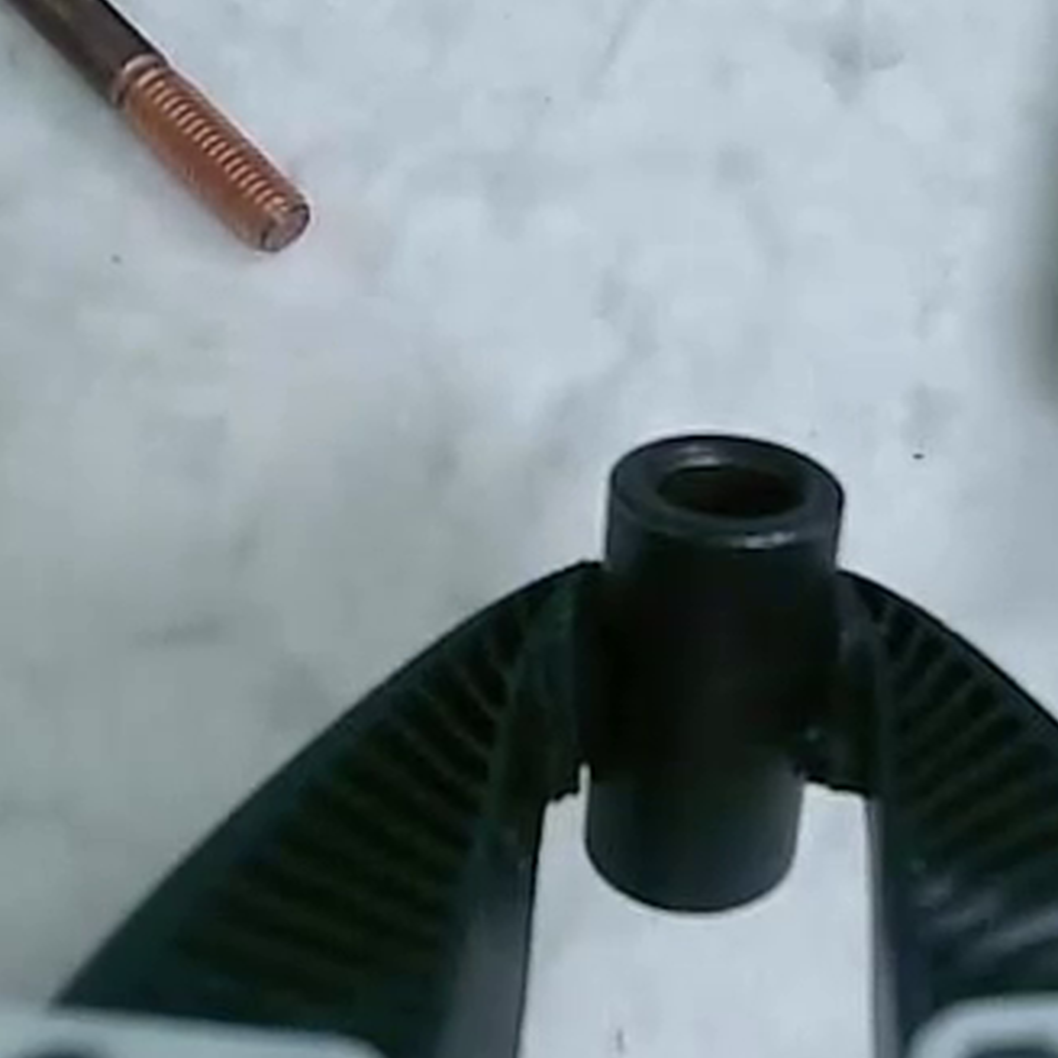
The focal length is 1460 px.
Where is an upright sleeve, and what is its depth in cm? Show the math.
Location: (717, 659)
Edge pixels: (715, 435), (731, 909)
Span in the image = sqrt((731 - 715)**2 + (909 - 435)**2) = 474 px
Real span ~ 4.2 cm
Distance = focal length * real span / span in the image = 1460 * 4.2 / 474 = 12.9 cm
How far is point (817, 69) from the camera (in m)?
0.22
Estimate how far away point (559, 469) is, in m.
0.19
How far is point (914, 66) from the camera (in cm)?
22.3
